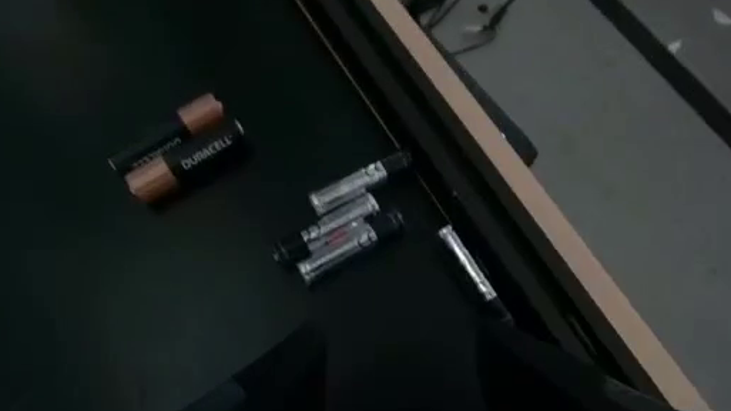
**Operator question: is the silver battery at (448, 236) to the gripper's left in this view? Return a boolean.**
False

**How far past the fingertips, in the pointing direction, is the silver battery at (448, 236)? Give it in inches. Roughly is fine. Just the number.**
3

